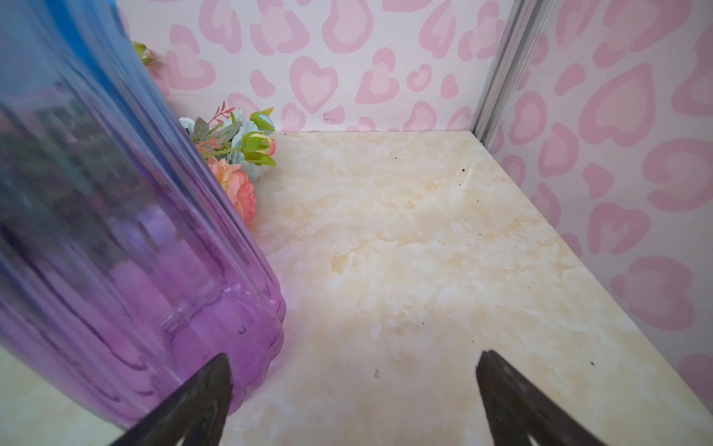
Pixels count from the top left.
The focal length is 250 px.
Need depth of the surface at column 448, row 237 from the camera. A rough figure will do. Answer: Around 260mm.
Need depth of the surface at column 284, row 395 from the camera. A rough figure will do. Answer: Around 160mm.
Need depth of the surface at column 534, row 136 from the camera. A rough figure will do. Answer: Around 365mm.
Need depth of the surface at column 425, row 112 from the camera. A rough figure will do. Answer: Around 434mm.
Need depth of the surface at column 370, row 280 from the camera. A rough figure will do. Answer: Around 221mm.
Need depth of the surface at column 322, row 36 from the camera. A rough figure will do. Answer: Around 348mm.
